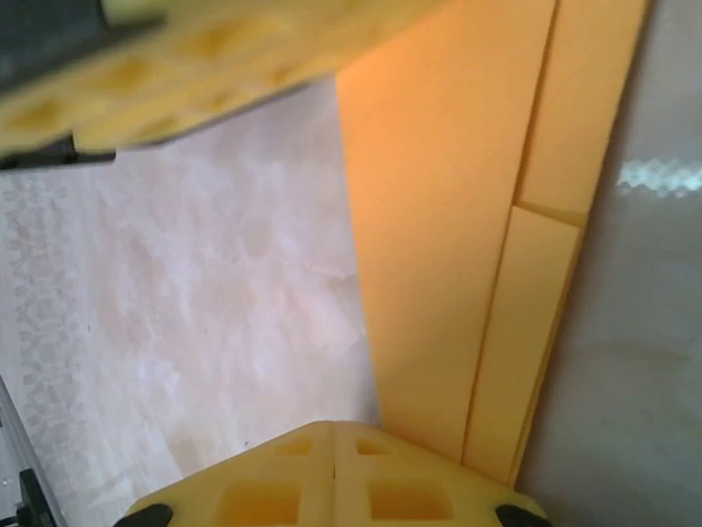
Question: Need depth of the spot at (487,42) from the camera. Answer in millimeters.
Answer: 62 millimeters

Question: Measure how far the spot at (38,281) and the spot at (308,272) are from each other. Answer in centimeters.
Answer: 27.9 centimeters

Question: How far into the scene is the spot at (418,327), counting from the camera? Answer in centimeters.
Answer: 7.8 centimeters

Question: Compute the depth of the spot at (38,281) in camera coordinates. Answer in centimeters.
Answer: 31.0 centimeters

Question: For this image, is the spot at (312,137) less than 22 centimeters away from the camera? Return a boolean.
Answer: true

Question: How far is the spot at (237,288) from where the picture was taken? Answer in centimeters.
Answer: 12.2 centimeters

